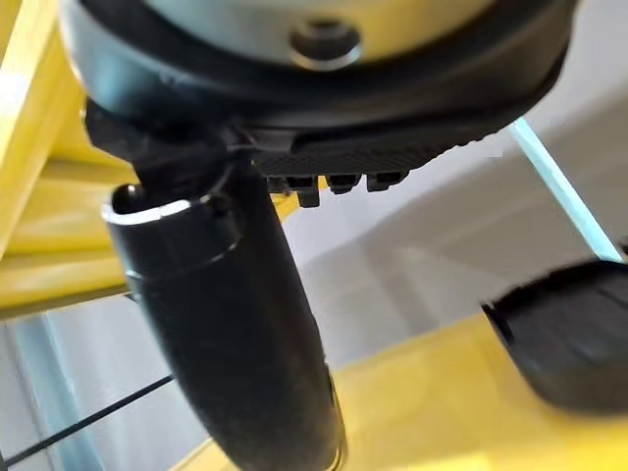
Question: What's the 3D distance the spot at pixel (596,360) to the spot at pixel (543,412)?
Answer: They're about 4.8 centimetres apart.

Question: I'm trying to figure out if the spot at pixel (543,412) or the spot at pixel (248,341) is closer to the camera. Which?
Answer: The closer one is the spot at pixel (248,341).

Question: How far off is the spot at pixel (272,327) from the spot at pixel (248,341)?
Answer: approx 0.6 centimetres

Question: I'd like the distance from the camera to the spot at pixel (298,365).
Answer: It's 7.0 centimetres away.

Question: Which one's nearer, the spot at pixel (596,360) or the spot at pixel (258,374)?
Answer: Should be the spot at pixel (258,374).

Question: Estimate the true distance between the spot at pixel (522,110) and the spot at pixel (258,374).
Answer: 8.0 centimetres or so.

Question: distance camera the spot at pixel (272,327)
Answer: Its depth is about 6.5 centimetres.

